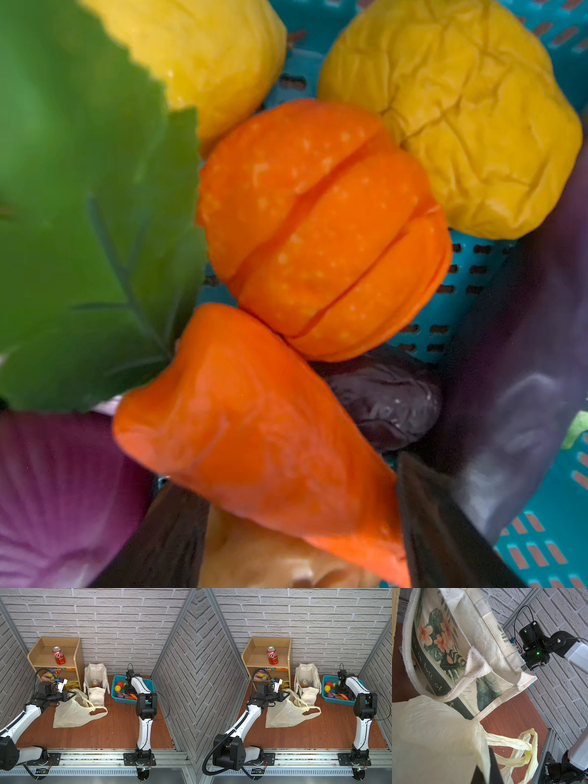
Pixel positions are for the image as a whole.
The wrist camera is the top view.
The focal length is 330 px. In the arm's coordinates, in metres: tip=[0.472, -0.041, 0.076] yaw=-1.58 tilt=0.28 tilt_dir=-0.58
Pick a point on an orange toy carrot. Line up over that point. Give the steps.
Orange toy carrot: pixel (258, 423)
Where the gripper would land: (299, 475)
Offset right in the picture ≈ -0.011 m
Offset up in the picture ≈ 0.031 m
Picture right, in the arm's axes = (cos(yaw), sin(yaw)) = (cos(-1.58), sin(-1.58)) = (-0.009, -1.000)
Picture up, in the arm's axes = (-sin(yaw), cos(yaw)) = (1.000, -0.009)
Move = offset right · picture right + offset up · picture up = -0.011 · (-0.009, -1.000) + 0.031 · (1.000, -0.009) = (0.031, 0.011) m
Goal = tip + move = (0.472, -0.041) + (0.031, 0.011) = (0.503, -0.030) m
Distance to move = √(0.031² + 0.011²) = 0.033 m
Lined up to begin with (within 0.02 m)? 0.033 ≥ 0.02, so no
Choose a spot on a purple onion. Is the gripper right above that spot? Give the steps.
Purple onion: pixel (4, 499)
Where the gripper would land: (299, 475)
Offset right in the picture ≈ -0.078 m
Offset up in the picture ≈ -0.001 m
Picture right, in the arm's axes = (cos(yaw), sin(yaw)) = (cos(-1.58), sin(-1.58)) = (-0.009, -1.000)
Picture up, in the arm's axes = (-sin(yaw), cos(yaw)) = (1.000, -0.009)
Move = offset right · picture right + offset up · picture up = -0.078 · (-0.009, -1.000) + (-0.001) · (1.000, -0.009) = (0.000, 0.078) m
Goal = tip + move = (0.472, -0.041) + (0.000, 0.078) = (0.472, 0.037) m
Distance to move = √(0.000² + 0.078²) = 0.078 m
Lined up (within 0.02 m)? 0.078 ≥ 0.02, so no
